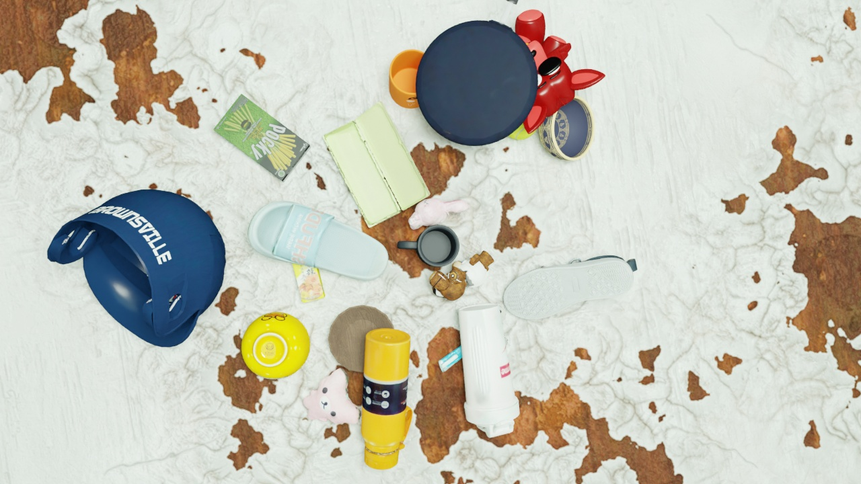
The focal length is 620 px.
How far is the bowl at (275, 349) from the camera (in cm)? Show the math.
Endpoints: (241, 345), (310, 345)
Physical span ≈ 11.8 cm
Span in pixels = 310 − 241 = 69 px
Distance = focal length × physical span / span in pixels = 620 × 11.8 / 69 = 106.0 cm
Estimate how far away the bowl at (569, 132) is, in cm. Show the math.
Endpoints: (543, 146), (590, 111)
Physical span ≈ 10.5 cm
Span in pixels = √((590 − 543)² + (146 − 111)²) = 59 px
Distance = focal length × physical span / span in pixels = 620 × 10.5 / 59 = 110.3 cm
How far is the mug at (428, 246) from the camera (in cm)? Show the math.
Endpoints: (397, 246), (459, 246)
Physical span ≈ 10.9 cm
Span in pixels = 459 − 397 = 62 px
Distance = focal length × physical span / span in pixels = 620 × 10.9 / 62 = 109.0 cm
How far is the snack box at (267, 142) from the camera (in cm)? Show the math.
Endpoints: (227, 111), (296, 163)
Physical span ≈ 15.3 cm
Span in pixels = √((296 − 227)² + (163 − 111)²) = 86 px
Distance = focal length × physical span / span in pixels = 620 × 15.3 / 86 = 110.3 cm
